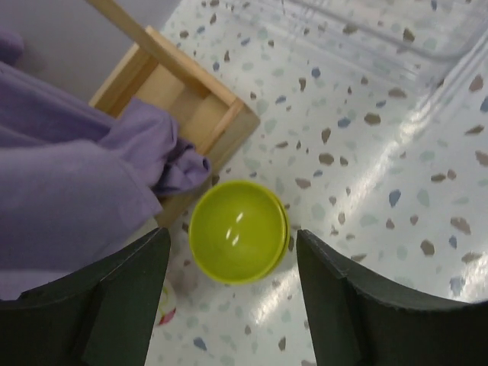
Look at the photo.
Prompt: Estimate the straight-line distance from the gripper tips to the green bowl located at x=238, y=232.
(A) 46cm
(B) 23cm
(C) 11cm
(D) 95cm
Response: (B)

